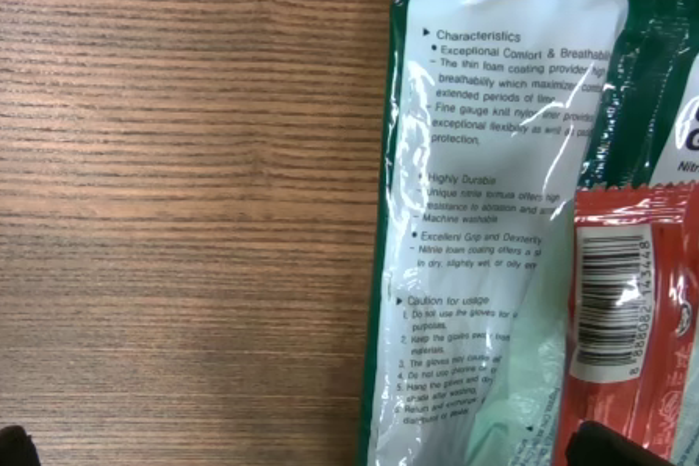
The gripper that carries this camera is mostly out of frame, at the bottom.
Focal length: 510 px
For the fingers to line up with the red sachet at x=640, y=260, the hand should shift 0.07 meters to the right.
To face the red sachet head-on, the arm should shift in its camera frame up.
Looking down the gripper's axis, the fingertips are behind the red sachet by 0.02 meters.
